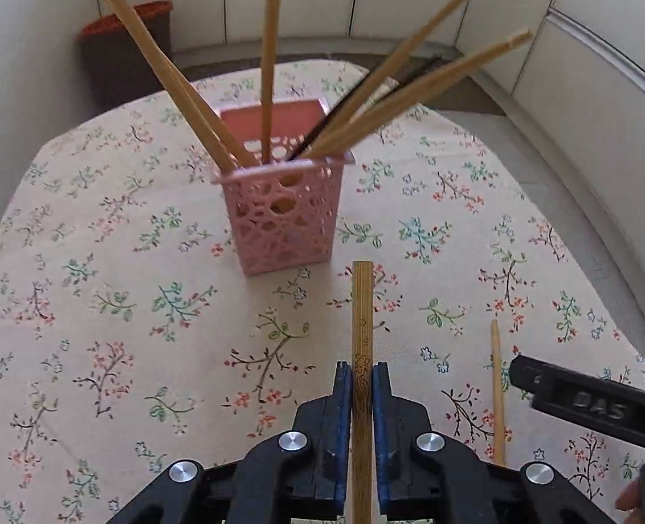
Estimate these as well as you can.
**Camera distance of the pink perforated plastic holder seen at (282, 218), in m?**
0.213

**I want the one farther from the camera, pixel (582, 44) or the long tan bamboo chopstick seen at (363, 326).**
pixel (582, 44)

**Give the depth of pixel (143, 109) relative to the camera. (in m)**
0.377

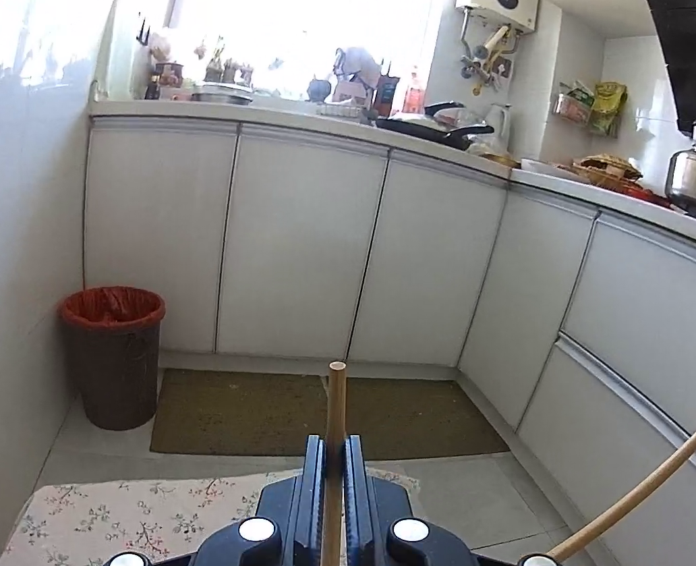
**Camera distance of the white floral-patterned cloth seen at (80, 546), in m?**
0.326

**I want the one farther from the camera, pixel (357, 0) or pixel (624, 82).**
pixel (357, 0)

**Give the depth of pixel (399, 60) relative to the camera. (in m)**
1.619

